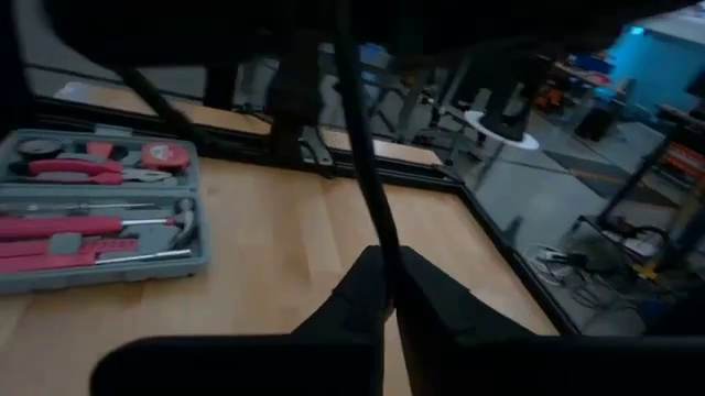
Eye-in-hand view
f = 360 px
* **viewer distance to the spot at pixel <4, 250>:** 31.7 cm
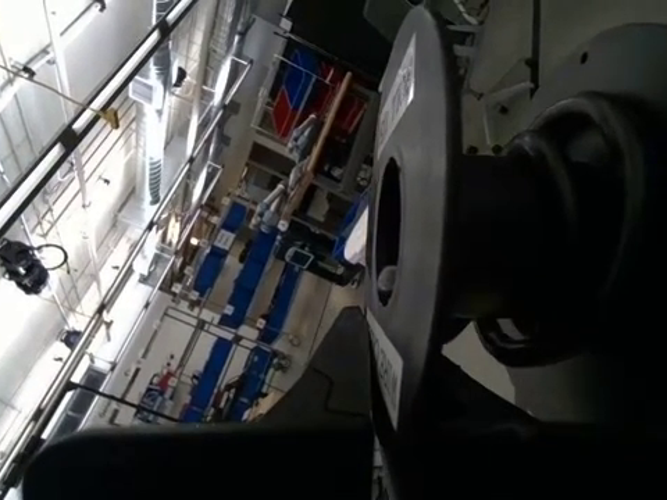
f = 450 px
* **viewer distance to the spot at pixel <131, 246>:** 503.2 cm
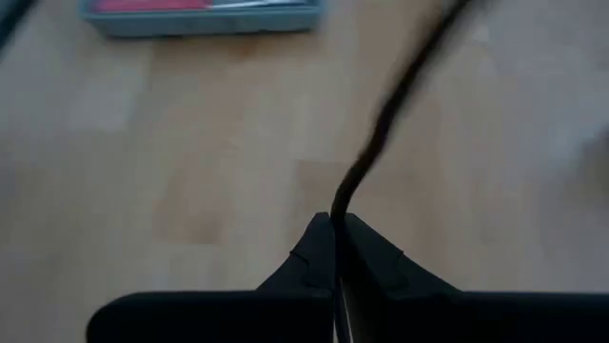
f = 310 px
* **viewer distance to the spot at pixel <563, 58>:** 28.9 cm
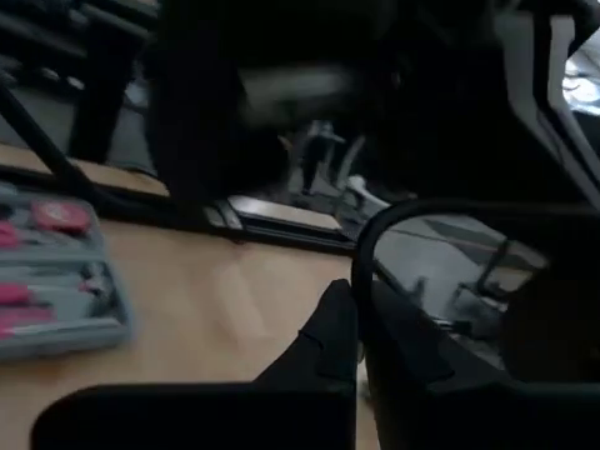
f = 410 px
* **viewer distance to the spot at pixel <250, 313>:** 52.7 cm
